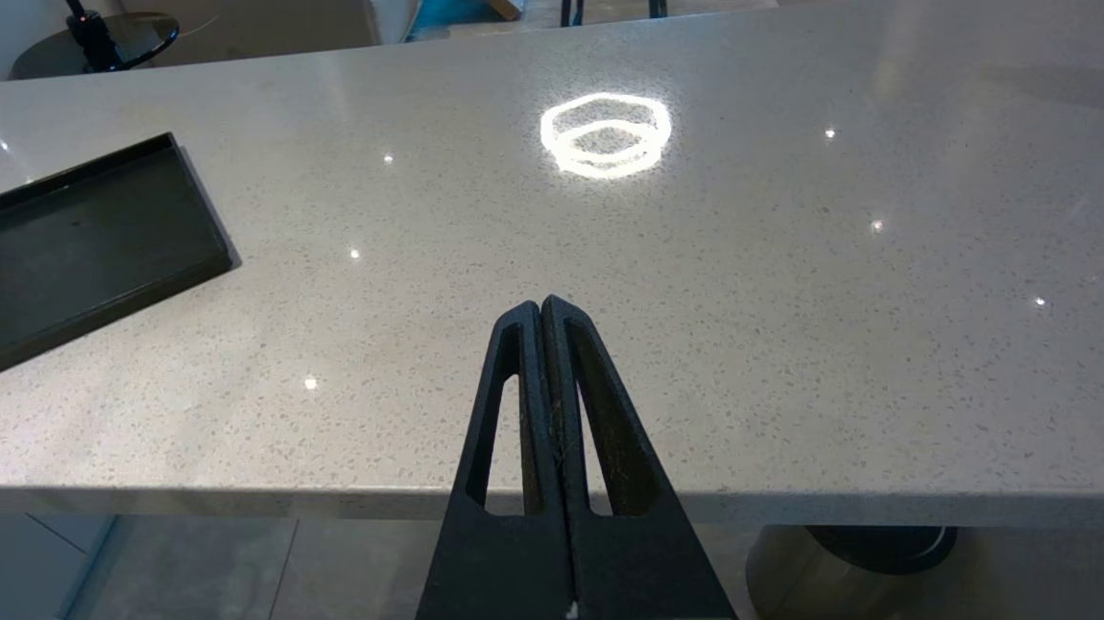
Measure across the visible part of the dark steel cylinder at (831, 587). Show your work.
Physical size ≈ 24.5 cm
Opposite edges: (747, 587), (919, 589)
Size in the image = √((919 - 747)² + (589 - 587)²) = 172 px
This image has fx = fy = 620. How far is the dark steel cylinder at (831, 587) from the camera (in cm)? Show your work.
Depth = focal length · physical size / size in the image = 620 · 24.5 / 172 = 88.3 cm
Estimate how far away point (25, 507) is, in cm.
37.3
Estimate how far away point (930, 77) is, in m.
0.539
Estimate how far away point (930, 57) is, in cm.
56.0
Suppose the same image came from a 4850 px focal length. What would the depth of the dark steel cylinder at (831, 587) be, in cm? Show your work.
Depth = focal length · physical size / size in the image = 4850 · 24.5 / 172 = 690.8 cm
